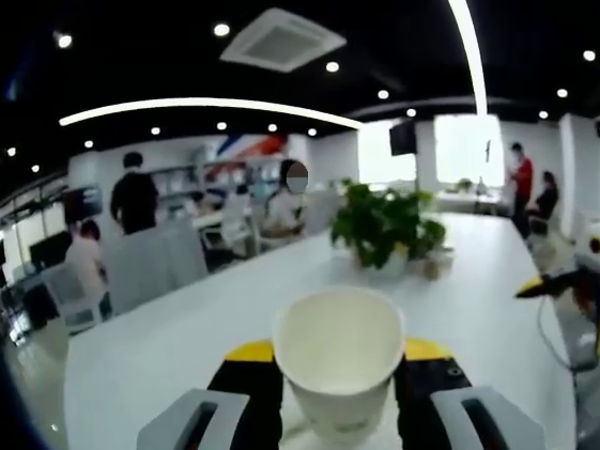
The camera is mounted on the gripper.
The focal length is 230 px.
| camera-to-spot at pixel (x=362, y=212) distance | 624 millimetres |
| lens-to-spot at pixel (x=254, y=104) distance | 3530 millimetres |
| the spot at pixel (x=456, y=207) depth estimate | 2658 millimetres |
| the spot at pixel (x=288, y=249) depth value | 1154 millimetres |
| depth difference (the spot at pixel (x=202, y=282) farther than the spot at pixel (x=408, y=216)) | 254 millimetres |
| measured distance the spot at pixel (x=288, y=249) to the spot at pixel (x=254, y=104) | 3347 millimetres |
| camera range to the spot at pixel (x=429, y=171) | 4893 millimetres |
